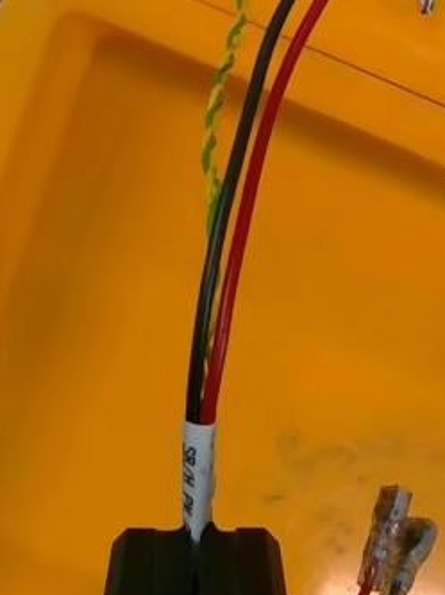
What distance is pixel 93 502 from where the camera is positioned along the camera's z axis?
32.2cm

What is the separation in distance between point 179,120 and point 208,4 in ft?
0.250

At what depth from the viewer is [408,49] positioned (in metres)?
0.194

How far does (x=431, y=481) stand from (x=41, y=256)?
0.192 metres

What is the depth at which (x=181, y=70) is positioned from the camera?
0.257m

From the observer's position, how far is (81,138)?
26.6 centimetres

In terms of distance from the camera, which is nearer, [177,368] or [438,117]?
[438,117]

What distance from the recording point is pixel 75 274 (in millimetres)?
285

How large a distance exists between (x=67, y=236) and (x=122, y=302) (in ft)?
0.115

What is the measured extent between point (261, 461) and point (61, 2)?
207 mm

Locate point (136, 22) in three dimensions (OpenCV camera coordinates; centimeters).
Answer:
(-2.4, -7.8, 19.1)

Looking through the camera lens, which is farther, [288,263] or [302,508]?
[302,508]

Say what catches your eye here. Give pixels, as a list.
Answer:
- yellow-green twisted cable [220, 84]

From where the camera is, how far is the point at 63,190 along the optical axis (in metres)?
0.273

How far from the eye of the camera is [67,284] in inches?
11.29

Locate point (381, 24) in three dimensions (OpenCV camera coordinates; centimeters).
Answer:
(4.5, -7.7, 19.3)

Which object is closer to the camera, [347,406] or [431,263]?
[431,263]

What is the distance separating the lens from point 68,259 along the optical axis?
11.14 inches
